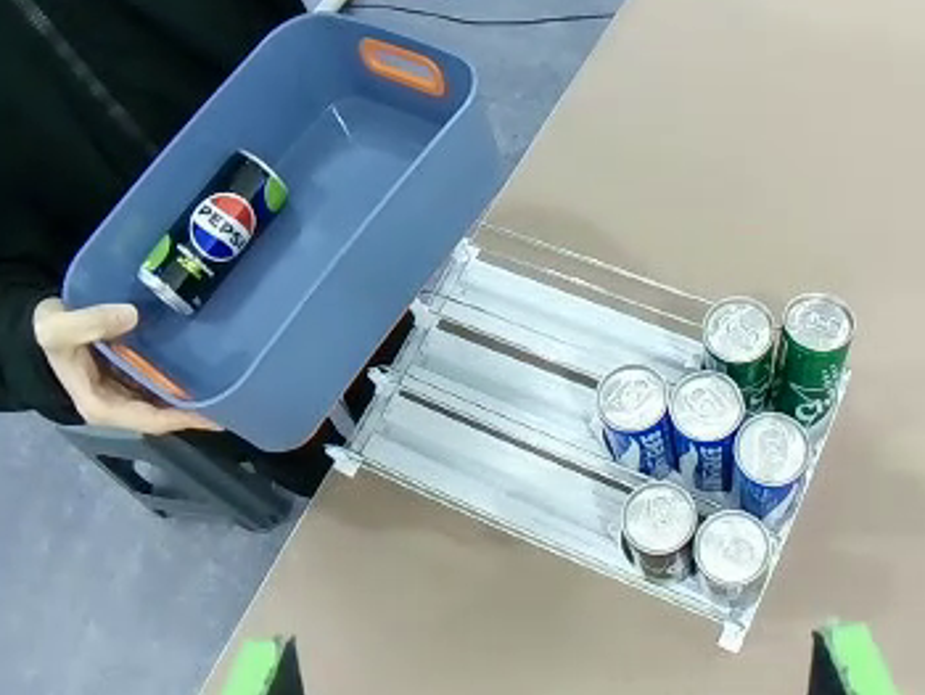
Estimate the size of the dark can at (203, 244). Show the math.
True span ≈ 12.2 cm
Opposite edges: (159, 300), (267, 166)
Span in the image = √((267 - 159)² + (300 - 166)²) = 172 px
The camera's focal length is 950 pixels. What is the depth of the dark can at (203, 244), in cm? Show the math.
Distance from the camera = focal length × true span / span in the image = 950 × 12.2 / 172 = 67.4 cm
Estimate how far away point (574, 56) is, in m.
2.166
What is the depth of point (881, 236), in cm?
83.4
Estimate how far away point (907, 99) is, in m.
0.891
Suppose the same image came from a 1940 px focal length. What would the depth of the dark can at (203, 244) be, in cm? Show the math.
Distance from the camera = focal length × true span / span in the image = 1940 × 12.2 / 172 = 137.6 cm
